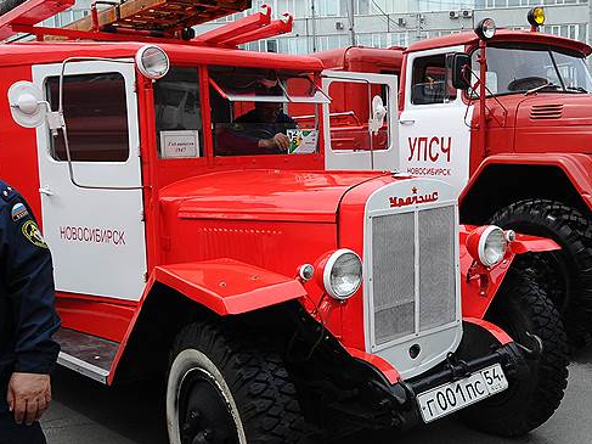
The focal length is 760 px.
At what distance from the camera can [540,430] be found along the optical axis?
4275 mm

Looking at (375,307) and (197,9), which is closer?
(375,307)

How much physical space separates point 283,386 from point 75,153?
2105 millimetres

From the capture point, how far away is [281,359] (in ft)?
10.7

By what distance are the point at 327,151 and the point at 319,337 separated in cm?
221

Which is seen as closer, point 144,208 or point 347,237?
point 347,237

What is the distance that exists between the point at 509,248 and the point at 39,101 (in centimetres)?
253

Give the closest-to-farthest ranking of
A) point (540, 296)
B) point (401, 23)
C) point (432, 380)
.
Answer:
1. point (432, 380)
2. point (540, 296)
3. point (401, 23)

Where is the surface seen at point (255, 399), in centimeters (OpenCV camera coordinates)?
(-16, 71, 304)

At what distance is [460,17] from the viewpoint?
1783 inches

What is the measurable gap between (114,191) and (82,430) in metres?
1.56

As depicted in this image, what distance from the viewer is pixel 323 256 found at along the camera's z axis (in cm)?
338

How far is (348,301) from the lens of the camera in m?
3.38

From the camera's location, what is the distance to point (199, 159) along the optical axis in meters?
4.40

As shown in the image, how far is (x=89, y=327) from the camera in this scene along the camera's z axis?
477cm

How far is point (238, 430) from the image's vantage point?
3.13 m

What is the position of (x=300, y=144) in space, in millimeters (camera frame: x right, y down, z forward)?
(40, -502, 4971)

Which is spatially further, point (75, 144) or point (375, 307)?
point (75, 144)

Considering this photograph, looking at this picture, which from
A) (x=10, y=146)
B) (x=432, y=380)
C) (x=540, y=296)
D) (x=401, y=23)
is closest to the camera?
(x=432, y=380)

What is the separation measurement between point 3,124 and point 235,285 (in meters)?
2.41

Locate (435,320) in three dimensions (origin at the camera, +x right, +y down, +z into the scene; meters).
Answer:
(0.68, 0.48, 3.63)

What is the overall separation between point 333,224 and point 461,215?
330 centimetres

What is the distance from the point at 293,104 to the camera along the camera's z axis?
4.85m
